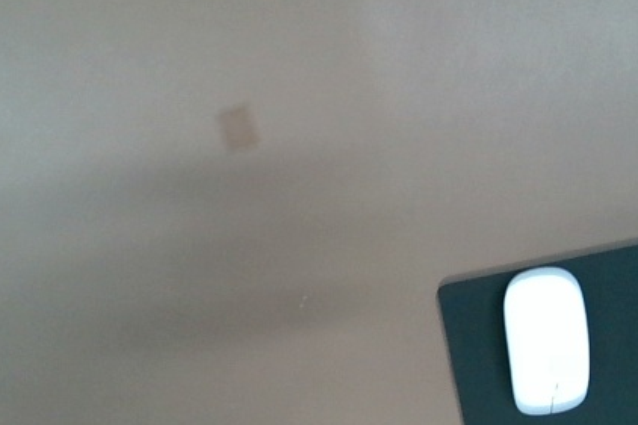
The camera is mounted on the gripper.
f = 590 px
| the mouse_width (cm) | 6 |
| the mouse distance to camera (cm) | 44 |
